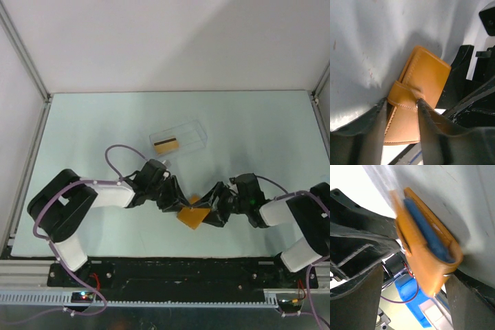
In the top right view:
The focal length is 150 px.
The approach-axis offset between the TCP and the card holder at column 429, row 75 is 0.028 m.
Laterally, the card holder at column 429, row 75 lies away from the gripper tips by 0.029 m to the right.
